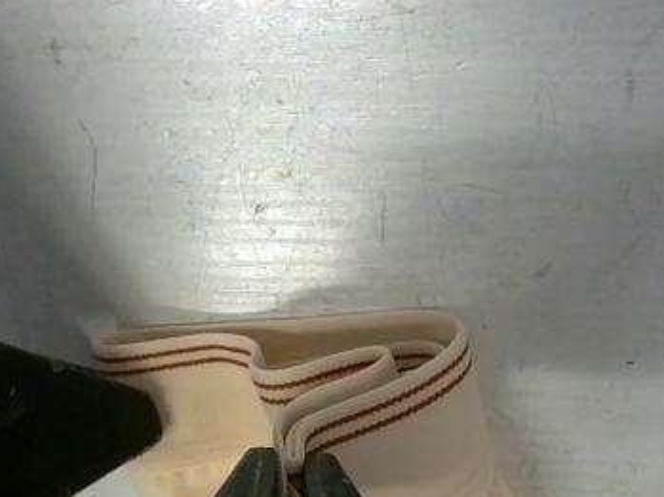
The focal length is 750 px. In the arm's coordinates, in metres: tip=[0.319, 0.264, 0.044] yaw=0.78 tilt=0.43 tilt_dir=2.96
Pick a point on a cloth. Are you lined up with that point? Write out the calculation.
Cloth: pixel (370, 389)
Where the gripper would land: (283, 441)
Error right in the picture: about 0.016 m
Error up in the picture: about 0.009 m
Picture right, in the arm's axes = (cos(yaw), sin(yaw)) = (cos(0.78), sin(0.78)) = (0.711, 0.703)
Picture up, in the arm's axes = (-sin(yaw), cos(yaw)) = (-0.703, 0.711)
Move = error right * picture right + error up * picture up = 0.016 * (0.711, 0.703) + 0.009 * (-0.703, 0.711) = (0.005, 0.018) m
New position = tip + move = (0.319, 0.264) + (0.005, 0.018) = (0.324, 0.282) m
Length of the move = sqrt(0.005^2 + 0.018^2) = 0.019 m
Lined up (within 0.02 m)? 0.019 < 0.02, so yes
